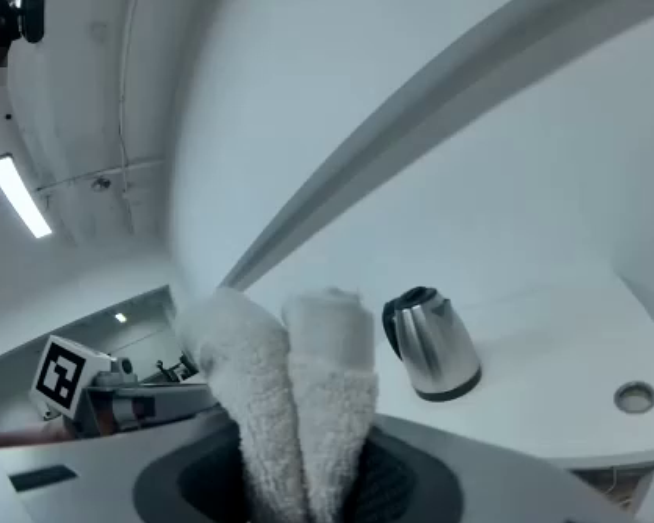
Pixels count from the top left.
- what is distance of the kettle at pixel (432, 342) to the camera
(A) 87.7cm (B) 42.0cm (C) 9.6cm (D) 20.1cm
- B
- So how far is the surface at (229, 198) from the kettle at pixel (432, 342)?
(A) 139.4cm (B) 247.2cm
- A
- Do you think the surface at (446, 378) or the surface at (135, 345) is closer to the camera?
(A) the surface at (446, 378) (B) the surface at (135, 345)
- A
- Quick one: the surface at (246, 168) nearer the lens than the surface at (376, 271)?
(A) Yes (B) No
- B
